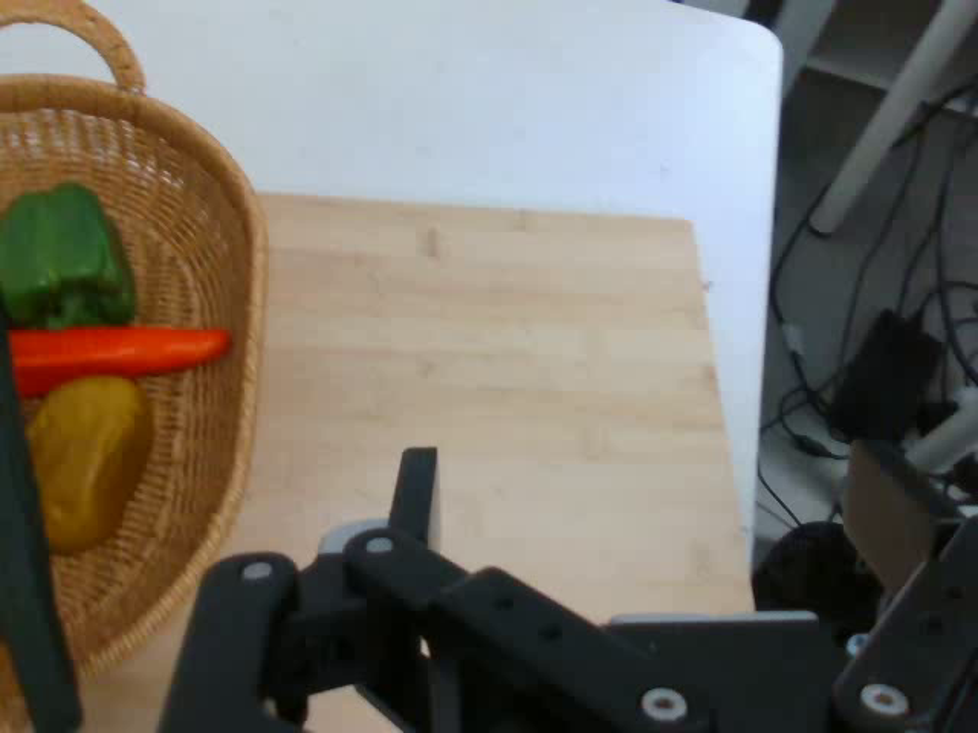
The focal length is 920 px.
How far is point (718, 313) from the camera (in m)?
0.645
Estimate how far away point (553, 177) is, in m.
0.681
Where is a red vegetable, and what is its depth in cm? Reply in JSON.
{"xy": [49, 358], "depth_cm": 50.5}
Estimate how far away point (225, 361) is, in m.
0.545
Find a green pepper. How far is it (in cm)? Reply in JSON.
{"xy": [66, 274], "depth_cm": 49.9}
